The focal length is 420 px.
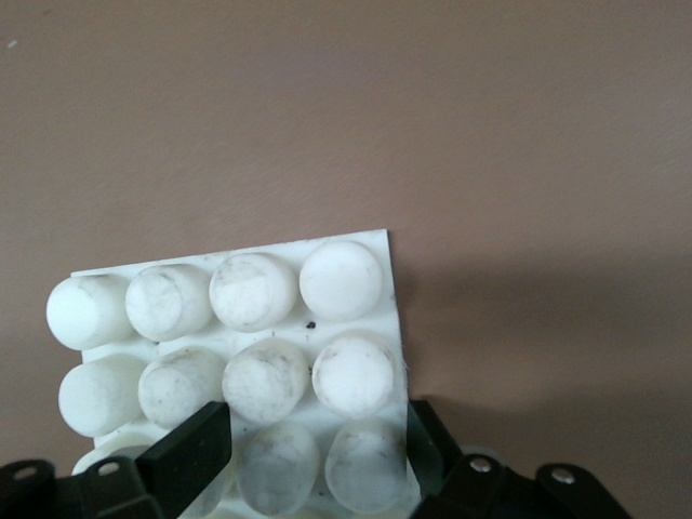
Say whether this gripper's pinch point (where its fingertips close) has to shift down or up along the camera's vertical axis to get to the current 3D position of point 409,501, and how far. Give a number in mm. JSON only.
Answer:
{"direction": "down", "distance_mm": 27}

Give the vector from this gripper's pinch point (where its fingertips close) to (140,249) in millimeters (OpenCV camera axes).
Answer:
(-74, -65, 5)

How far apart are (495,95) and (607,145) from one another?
0.135 ft

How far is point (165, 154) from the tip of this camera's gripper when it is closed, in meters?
0.120

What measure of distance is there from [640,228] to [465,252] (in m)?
0.059

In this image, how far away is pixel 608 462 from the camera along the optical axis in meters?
0.144

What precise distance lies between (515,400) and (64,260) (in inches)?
7.37

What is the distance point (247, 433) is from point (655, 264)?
0.506 ft

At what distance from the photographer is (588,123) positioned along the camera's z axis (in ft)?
0.467

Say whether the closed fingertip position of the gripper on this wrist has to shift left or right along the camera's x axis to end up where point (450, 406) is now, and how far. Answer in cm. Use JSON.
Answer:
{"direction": "right", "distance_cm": 4.8}

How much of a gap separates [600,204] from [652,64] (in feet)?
0.161

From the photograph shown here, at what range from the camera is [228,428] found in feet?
0.500

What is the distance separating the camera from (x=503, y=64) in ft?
0.480

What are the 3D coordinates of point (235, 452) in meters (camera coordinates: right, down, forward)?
(-0.042, 0.070, 0.152)

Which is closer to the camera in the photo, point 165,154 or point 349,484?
point 349,484

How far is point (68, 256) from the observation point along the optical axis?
17.3 centimetres

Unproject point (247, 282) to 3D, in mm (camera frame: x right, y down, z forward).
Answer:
(-34, 7, 140)

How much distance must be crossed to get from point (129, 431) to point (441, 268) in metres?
0.132

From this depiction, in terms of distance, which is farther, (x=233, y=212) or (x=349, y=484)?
(x=233, y=212)

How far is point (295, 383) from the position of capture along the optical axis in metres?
0.143

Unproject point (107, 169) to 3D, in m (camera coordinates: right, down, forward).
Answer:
(-0.099, -0.038, 0.170)

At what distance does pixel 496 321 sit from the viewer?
14.9cm

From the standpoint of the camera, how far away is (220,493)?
0.146 metres

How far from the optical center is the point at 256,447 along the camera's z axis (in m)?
0.143
